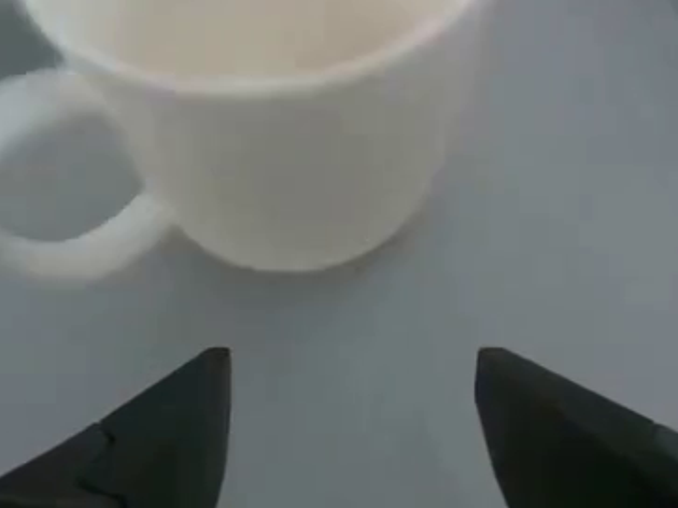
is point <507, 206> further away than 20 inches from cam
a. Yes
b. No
b. No
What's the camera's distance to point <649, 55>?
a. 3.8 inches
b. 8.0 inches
b. 8.0 inches
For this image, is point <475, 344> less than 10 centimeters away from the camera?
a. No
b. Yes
a. No
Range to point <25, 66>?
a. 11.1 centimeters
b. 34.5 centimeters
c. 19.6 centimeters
c. 19.6 centimeters
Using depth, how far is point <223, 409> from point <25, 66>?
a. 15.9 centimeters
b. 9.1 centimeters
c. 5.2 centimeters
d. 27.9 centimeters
a. 15.9 centimeters
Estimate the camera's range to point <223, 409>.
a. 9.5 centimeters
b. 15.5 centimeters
a. 9.5 centimeters
